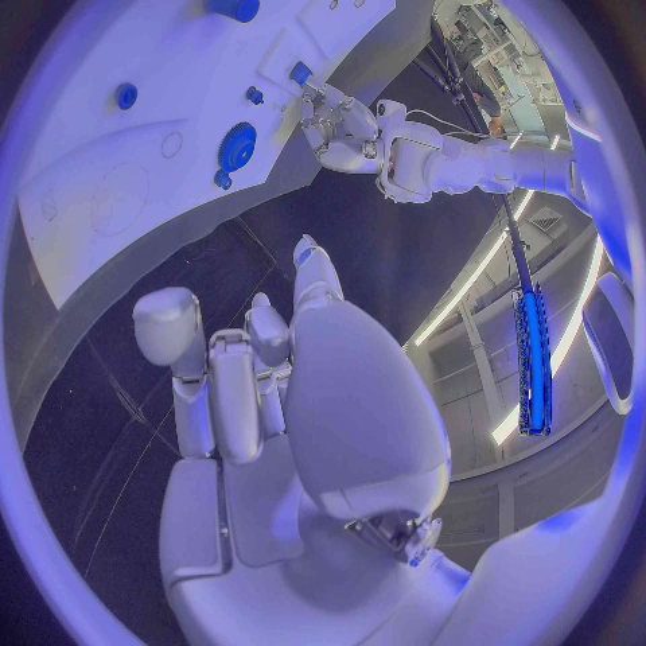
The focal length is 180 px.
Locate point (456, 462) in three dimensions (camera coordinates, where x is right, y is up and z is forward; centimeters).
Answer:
(195.6, -157.7, 181.5)

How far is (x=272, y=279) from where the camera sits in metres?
1.07

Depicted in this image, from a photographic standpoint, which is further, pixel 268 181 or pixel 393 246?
pixel 393 246

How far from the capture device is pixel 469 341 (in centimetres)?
233.1

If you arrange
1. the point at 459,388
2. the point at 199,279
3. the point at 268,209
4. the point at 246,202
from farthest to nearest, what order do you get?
the point at 459,388, the point at 268,209, the point at 199,279, the point at 246,202

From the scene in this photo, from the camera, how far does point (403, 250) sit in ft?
3.54

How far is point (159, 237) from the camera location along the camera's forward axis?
0.18 m

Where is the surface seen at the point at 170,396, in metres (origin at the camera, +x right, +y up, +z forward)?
(-0.552, -0.223, 0.527)

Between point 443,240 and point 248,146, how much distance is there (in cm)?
128.6

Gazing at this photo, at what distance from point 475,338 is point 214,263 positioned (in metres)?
3.02

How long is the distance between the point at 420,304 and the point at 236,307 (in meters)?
1.25

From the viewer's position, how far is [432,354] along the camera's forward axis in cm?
281.4

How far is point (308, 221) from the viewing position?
1030 millimetres

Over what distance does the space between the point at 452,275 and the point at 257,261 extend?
1.35 meters

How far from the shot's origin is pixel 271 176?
0.38 m

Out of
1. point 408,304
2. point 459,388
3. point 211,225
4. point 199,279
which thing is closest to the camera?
point 211,225

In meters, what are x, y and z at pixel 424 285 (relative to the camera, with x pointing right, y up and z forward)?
(0.775, 0.211, 1.176)

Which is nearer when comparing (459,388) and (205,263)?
(205,263)

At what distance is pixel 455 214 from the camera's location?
0.93 m

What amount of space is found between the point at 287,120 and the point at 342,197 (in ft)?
2.61

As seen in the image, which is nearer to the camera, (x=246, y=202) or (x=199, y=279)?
(x=246, y=202)

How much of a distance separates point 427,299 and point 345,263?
0.68 m

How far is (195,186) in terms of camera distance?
18.1cm
